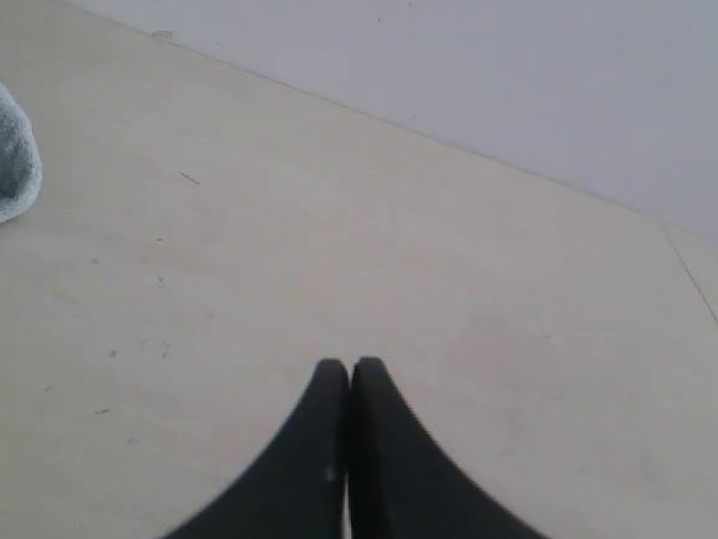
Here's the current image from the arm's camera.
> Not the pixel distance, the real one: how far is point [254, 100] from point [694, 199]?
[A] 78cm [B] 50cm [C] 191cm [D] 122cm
[B] 50cm
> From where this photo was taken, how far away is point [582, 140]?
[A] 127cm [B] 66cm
[B] 66cm
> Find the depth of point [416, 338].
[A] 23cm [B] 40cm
[B] 40cm
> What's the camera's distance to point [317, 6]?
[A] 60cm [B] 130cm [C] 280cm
[A] 60cm
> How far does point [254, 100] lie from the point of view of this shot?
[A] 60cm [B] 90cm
[A] 60cm
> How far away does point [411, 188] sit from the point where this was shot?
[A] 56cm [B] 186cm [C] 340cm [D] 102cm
[A] 56cm
